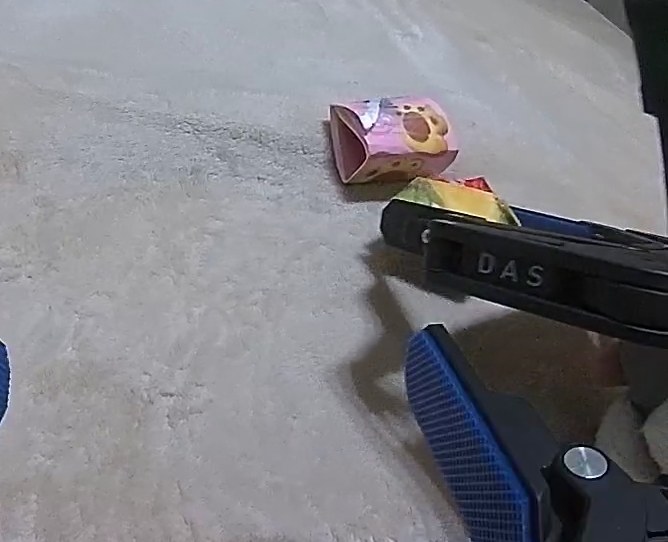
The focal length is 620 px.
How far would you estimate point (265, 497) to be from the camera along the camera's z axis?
0.593 ft

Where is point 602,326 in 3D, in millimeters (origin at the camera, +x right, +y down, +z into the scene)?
(74, 17, 157)

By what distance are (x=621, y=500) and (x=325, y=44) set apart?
36.1 cm

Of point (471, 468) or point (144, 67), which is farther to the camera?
point (144, 67)

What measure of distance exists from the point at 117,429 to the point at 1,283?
63 mm

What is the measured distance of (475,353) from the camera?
24.8 cm

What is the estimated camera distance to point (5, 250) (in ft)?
0.628

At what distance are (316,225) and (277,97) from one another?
3.45 inches

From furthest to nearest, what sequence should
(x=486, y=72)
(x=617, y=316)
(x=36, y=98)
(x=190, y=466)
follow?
(x=486, y=72)
(x=36, y=98)
(x=190, y=466)
(x=617, y=316)

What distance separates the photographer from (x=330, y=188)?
286 mm

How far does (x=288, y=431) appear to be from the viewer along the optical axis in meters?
0.199

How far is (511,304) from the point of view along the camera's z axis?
0.581 ft

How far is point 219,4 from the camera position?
0.375 m

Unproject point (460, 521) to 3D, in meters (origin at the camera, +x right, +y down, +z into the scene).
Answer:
(0.047, 0.087, 0.201)

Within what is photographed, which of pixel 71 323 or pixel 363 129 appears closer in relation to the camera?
pixel 71 323

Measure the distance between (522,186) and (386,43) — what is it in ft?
0.493

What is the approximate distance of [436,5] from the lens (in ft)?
1.757

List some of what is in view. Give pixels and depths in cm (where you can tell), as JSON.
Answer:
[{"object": "packet", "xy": [459, 200]}, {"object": "pink box", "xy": [394, 140], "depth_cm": 28.3}]
